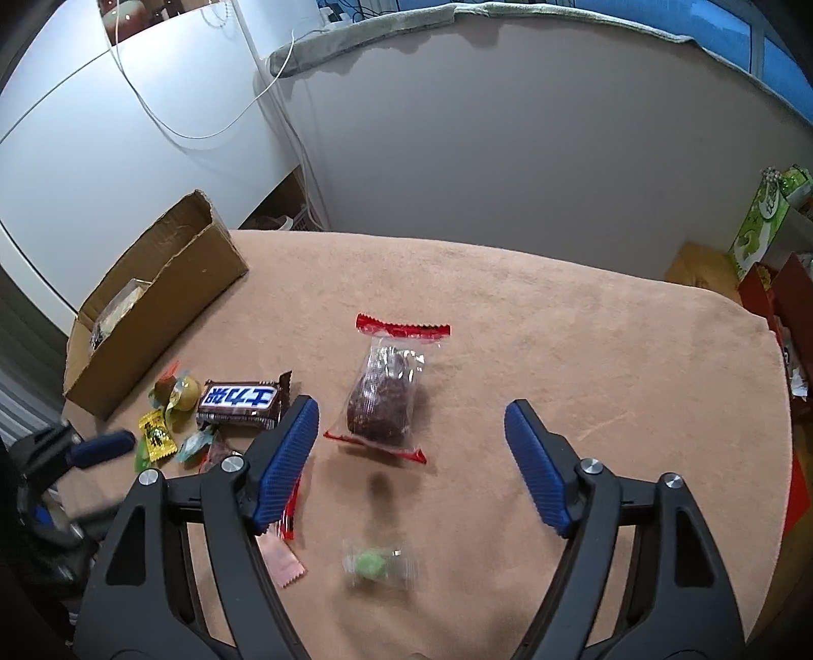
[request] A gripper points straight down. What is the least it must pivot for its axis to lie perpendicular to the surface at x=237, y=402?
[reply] roughly 7 degrees
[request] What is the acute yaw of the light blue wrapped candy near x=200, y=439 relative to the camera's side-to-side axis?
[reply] roughly 21 degrees
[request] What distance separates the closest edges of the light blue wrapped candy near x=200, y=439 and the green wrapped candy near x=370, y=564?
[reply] roughly 12.1 cm
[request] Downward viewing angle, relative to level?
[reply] roughly 55 degrees
